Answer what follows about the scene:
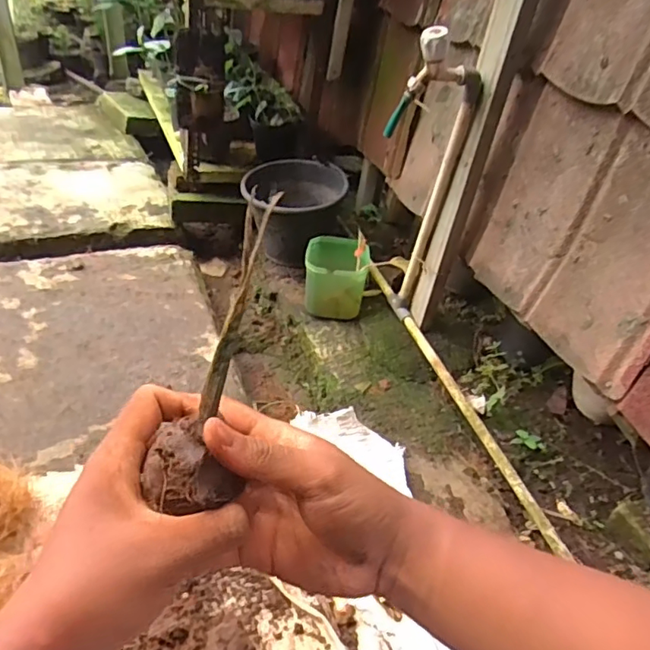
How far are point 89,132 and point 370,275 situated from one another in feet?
4.477

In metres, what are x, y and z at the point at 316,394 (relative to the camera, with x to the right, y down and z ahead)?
(-0.022, 0.171, 1.349)

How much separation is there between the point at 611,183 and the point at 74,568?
2.971 feet

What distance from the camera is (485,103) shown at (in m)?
0.997

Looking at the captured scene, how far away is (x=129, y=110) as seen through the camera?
7.271 ft

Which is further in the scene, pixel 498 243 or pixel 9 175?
pixel 9 175

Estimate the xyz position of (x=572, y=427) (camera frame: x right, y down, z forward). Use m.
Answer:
(0.577, 0.237, 1.272)

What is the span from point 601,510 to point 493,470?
0.707 ft

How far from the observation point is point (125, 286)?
1.401 m

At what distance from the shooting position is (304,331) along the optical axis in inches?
54.74

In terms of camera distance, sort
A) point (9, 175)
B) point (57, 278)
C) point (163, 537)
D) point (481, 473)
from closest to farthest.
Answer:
point (163, 537) → point (481, 473) → point (57, 278) → point (9, 175)

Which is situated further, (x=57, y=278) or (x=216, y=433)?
(x=57, y=278)

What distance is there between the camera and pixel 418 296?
1306 millimetres

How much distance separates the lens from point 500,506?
103.1cm

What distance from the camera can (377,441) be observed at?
3.549ft

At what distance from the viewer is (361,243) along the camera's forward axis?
1338 millimetres

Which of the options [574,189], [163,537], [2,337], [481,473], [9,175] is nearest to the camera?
[163,537]

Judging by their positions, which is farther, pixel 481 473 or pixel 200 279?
pixel 200 279

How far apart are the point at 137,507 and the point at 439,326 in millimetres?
1108

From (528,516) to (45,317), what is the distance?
1125mm

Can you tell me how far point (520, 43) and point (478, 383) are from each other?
70.7 centimetres

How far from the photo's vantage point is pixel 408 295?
1335 millimetres

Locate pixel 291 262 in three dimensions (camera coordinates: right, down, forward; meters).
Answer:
(-0.097, -0.185, 1.614)
